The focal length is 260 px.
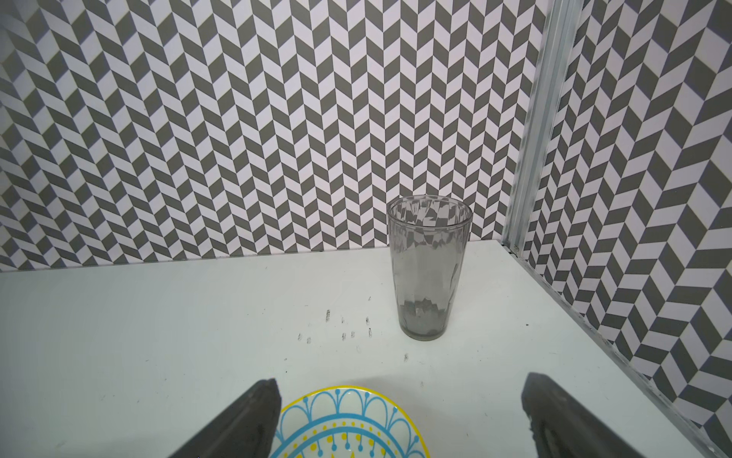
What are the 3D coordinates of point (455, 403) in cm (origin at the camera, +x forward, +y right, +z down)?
(23.7, 6.4, 14.1)

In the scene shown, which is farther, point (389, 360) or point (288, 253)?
point (288, 253)

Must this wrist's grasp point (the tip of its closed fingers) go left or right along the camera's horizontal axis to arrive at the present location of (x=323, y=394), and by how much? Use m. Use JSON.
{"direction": "left", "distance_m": 0.051}

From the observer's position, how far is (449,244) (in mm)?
225

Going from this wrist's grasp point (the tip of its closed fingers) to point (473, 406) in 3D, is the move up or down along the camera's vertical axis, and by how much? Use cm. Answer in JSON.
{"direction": "down", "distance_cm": 9.1}

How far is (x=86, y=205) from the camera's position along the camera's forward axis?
0.424 m

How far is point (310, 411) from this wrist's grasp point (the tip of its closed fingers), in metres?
0.121

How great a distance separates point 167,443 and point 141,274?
1.115ft

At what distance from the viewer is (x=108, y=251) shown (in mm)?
457

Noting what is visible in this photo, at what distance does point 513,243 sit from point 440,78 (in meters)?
0.313

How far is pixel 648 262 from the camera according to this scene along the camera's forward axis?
28.7cm

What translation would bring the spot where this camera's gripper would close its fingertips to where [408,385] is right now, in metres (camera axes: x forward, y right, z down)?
(0.157, 0.017, 0.083)

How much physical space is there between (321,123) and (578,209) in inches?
16.06

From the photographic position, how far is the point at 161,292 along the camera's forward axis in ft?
1.266

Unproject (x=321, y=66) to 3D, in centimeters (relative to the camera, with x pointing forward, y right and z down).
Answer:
(37.7, -9.5, -24.0)

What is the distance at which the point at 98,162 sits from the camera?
0.402 m

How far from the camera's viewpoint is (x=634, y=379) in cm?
26.2

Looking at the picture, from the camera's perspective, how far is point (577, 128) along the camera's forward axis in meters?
0.365

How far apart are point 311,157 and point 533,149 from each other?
14.68 inches

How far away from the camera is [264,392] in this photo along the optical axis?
8.4 cm

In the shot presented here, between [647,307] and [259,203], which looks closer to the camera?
[647,307]

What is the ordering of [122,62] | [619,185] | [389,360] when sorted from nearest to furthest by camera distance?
1. [389,360]
2. [619,185]
3. [122,62]

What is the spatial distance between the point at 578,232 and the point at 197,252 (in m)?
0.644

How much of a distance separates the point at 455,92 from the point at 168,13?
409 mm

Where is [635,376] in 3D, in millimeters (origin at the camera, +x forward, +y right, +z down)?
(272, 266, 135)

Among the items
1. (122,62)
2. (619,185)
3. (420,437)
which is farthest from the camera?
(122,62)

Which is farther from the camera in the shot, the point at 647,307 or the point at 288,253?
the point at 288,253
